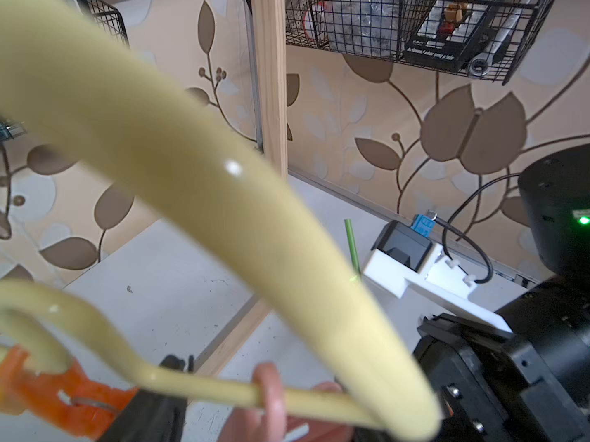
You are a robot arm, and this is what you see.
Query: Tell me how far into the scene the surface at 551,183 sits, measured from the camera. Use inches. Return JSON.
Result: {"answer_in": 7.1}
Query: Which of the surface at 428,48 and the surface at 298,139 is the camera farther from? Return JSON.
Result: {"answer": "surface at 298,139"}
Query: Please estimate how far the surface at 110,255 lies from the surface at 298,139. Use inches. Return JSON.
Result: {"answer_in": 21.0}
